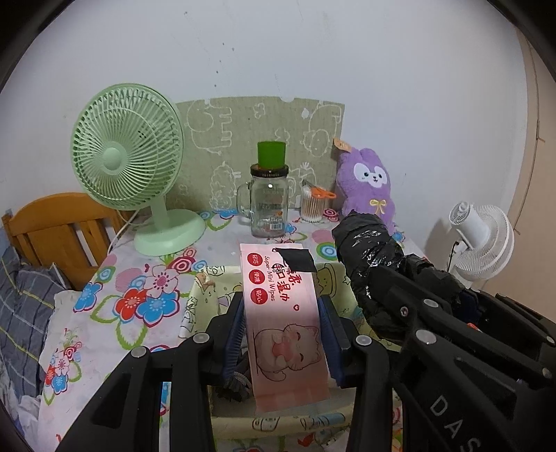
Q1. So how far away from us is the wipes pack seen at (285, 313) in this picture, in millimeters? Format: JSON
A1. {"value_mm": 102}

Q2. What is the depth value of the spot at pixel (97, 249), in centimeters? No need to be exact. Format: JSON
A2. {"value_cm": 51}

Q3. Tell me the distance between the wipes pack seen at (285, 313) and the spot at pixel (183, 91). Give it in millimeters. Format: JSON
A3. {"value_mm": 508}

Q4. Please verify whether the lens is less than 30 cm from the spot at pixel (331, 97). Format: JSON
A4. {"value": false}

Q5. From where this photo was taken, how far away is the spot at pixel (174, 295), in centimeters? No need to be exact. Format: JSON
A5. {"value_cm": 30}

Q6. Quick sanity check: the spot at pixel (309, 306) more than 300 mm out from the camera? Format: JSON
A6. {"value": false}

